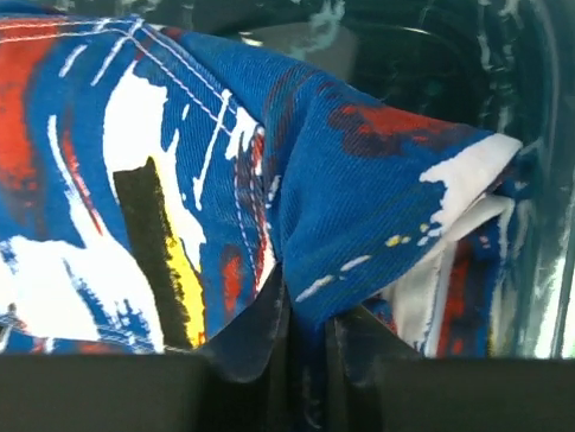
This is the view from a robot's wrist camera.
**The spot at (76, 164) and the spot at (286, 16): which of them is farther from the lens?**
the spot at (286, 16)

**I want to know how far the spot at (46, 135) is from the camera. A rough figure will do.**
approximately 169 millimetres

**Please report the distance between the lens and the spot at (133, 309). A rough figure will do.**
approximately 192 millimetres

